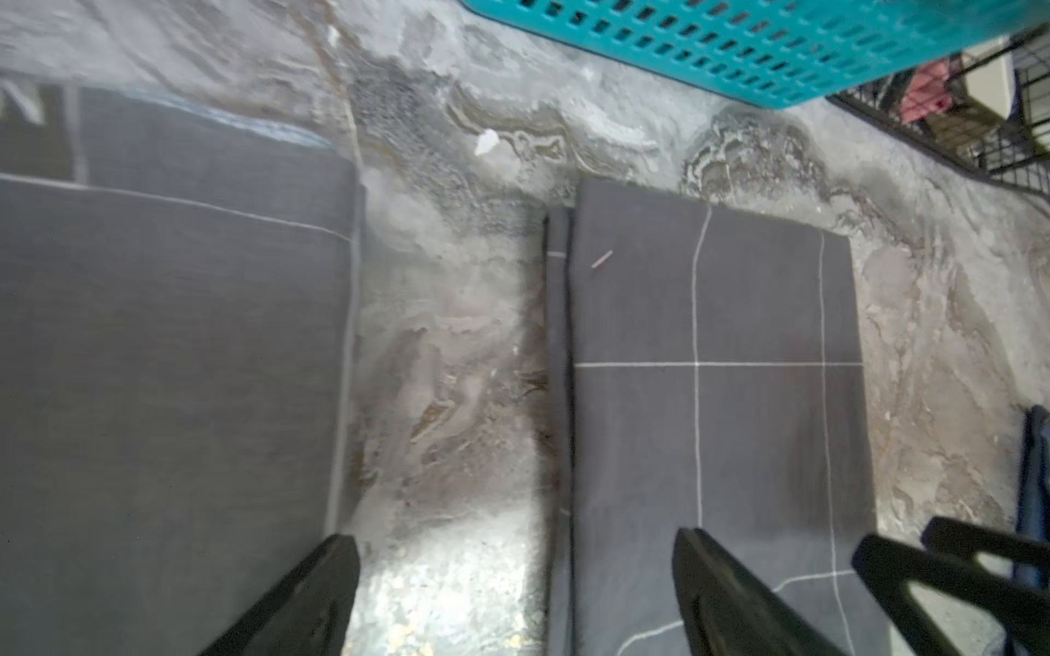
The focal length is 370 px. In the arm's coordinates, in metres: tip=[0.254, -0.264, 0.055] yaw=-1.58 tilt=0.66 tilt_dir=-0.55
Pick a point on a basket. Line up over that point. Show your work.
Basket: pixel (778, 53)
Going straight down, the gripper lands at: (474, 489)
Offset right in the picture ≈ 0.118 m
Offset up in the picture ≈ 0.162 m
Picture right, in the arm's axes = (cos(yaw), sin(yaw)) = (cos(-1.58), sin(-1.58)) = (-0.009, -1.000)
Picture up, in the arm's axes = (-sin(yaw), cos(yaw)) = (1.000, -0.009)
Move = offset right · picture right + offset up · picture up = 0.118 · (-0.009, -1.000) + 0.162 · (1.000, -0.009) = (0.161, -0.119) m
New position = tip + move = (0.254, -0.264) + (0.161, -0.119) = (0.415, -0.383) m
Distance to move = √(0.161² + (-0.119)²) = 0.200 m
Lined up already (within 0.02 m)? 0.200 ≥ 0.02, so no
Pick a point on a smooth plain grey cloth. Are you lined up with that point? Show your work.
Smooth plain grey cloth: pixel (705, 343)
Going straight down, the gripper lands at: (474, 489)
Offset right in the picture ≈ 0.109 m
Offset up in the picture ≈ 0.052 m
Picture right, in the arm's axes = (cos(yaw), sin(yaw)) = (cos(-1.58), sin(-1.58)) = (-0.009, -1.000)
Picture up, in the arm's axes = (-sin(yaw), cos(yaw)) = (1.000, -0.009)
Move = offset right · picture right + offset up · picture up = 0.109 · (-0.009, -1.000) + 0.052 · (1.000, -0.009) = (0.051, -0.109) m
New position = tip + move = (0.254, -0.264) + (0.051, -0.109) = (0.305, -0.373) m
Distance to move = √(0.051² + (-0.109)²) = 0.120 m
Lined up (within 0.02 m)? 0.120 ≥ 0.02, so no
